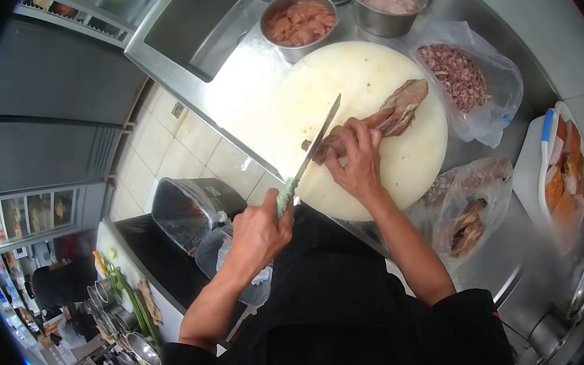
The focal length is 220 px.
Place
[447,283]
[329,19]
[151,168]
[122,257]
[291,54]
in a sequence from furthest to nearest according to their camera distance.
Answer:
[151,168] > [122,257] > [291,54] > [329,19] > [447,283]

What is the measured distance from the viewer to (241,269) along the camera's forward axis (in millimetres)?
283

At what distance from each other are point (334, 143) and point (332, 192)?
3.89 inches

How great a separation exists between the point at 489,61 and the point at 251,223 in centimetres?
63.1

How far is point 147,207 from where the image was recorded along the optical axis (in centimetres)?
151.0

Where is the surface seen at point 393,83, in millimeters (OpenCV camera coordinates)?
(200, -197, 364)

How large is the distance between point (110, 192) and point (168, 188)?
1.063 meters

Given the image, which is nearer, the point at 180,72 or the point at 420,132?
the point at 420,132

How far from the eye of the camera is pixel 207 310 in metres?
0.272

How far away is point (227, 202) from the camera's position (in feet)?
3.710

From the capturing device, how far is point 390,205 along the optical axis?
34.7 cm

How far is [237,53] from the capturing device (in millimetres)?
513

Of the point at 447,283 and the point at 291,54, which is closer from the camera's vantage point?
the point at 447,283

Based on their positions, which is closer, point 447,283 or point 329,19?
point 447,283

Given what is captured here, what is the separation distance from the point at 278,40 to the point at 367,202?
398 millimetres

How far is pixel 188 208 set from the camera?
1237mm

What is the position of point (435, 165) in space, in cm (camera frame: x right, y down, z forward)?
(28.5, -3.1, 36.1)

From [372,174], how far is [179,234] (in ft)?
3.370

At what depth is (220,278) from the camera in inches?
11.50

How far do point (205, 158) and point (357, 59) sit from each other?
4.151ft

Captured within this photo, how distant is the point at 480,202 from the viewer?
1.261 ft

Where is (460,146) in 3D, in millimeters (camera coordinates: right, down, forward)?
(433, -90, 427)

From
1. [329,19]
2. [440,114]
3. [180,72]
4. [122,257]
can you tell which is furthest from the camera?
[122,257]
